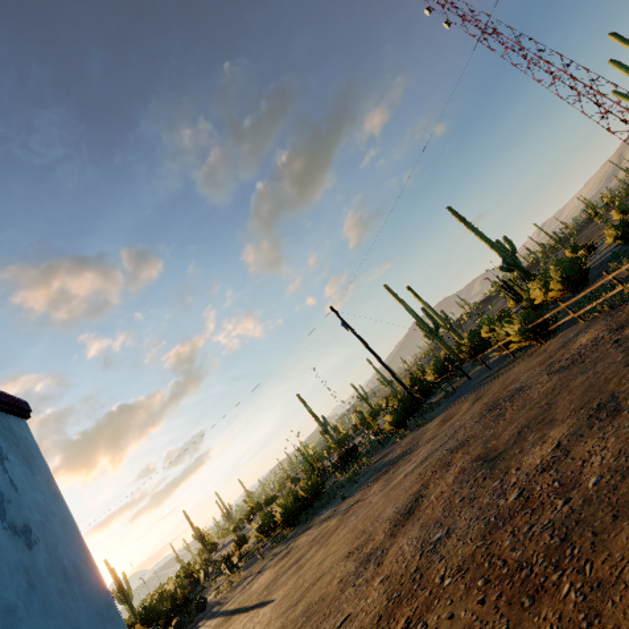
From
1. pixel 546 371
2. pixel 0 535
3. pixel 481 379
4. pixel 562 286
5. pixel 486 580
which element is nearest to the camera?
pixel 0 535

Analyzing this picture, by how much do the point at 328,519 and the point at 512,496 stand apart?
13.7m

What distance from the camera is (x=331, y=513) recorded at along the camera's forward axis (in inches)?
774

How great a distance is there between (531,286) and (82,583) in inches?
1156

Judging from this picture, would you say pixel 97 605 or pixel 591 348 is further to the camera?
pixel 591 348

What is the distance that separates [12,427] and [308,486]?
74.7 ft

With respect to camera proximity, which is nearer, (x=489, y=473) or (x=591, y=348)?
(x=489, y=473)

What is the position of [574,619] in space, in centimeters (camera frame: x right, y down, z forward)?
(193, 227, 365)

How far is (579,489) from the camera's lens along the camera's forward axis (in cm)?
519

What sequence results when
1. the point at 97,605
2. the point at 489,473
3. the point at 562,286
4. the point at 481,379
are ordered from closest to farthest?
the point at 97,605 → the point at 489,473 → the point at 481,379 → the point at 562,286

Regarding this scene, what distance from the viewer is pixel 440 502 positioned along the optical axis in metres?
8.54

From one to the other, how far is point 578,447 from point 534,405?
389 centimetres

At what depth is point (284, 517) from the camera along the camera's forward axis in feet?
82.7

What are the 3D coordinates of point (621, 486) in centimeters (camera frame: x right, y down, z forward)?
(296, 164, 460)

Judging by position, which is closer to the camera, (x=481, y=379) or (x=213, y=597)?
(x=481, y=379)

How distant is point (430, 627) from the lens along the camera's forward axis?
16.9 ft

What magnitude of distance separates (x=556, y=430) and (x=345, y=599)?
183 inches

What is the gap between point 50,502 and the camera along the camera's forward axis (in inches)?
191

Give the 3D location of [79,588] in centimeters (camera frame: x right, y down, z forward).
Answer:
(-239, 273, 438)

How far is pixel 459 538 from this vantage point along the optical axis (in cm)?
647

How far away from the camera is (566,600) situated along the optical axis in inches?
153

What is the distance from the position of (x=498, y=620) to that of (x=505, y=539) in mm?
1207

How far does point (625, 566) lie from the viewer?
3660 mm
